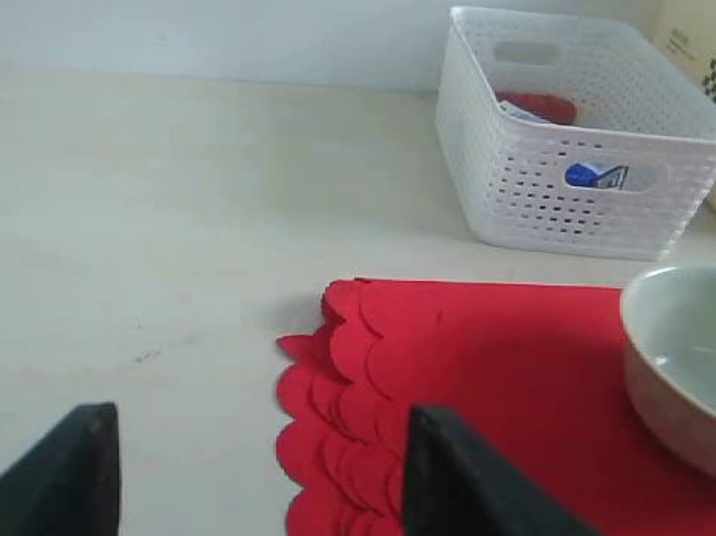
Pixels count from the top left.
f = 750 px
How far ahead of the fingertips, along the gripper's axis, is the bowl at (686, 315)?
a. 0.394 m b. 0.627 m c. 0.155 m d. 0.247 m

d.

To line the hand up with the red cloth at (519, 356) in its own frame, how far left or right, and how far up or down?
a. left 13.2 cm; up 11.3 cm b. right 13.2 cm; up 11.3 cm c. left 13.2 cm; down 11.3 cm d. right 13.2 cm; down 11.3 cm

d.

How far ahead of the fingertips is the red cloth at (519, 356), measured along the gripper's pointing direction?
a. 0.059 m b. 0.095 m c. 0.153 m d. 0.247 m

d.

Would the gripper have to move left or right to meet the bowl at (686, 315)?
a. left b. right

b.

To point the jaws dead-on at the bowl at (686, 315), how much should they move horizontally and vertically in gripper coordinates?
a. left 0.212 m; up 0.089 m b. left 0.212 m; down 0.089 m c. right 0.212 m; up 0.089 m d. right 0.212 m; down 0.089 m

d.

